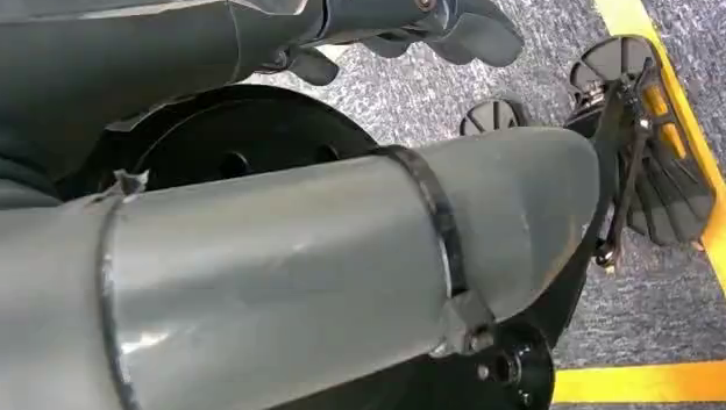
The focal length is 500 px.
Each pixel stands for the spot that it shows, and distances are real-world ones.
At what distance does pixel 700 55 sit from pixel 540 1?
204mm

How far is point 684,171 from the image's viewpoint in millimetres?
491

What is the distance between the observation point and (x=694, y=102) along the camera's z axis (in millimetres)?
487

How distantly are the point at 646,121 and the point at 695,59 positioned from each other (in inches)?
3.11

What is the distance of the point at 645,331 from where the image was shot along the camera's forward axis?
578 mm

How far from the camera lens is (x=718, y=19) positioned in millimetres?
454

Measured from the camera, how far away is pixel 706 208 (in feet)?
1.589

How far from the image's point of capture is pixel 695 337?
0.533 meters

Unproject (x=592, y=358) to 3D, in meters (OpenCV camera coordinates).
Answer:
(0.303, 0.202, 0.643)

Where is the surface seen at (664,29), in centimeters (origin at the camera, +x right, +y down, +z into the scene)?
(32.0, -18.6, 49.5)

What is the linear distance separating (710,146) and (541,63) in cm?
22.2

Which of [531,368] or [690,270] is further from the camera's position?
[690,270]

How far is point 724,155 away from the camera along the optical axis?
0.475 metres

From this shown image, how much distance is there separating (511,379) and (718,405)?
0.436m

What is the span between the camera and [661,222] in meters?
0.520

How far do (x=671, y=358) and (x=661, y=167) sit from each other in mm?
228

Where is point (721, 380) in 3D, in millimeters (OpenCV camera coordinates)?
(390, 191, 518)

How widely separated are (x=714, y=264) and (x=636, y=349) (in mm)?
148

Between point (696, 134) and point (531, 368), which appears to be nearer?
point (531, 368)

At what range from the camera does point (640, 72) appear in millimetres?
505
